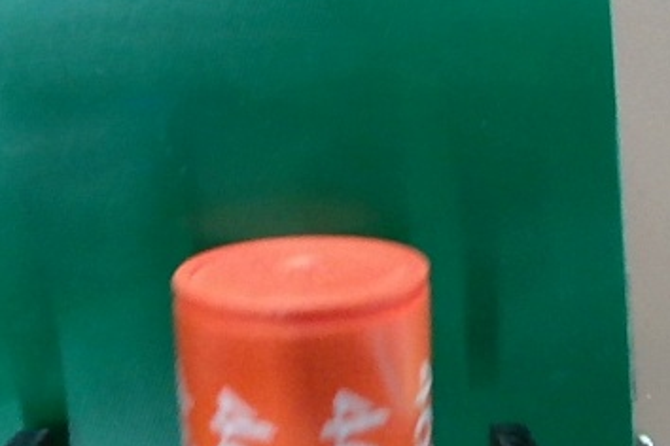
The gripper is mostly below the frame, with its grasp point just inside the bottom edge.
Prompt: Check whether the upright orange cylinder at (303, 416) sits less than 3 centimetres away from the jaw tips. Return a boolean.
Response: False

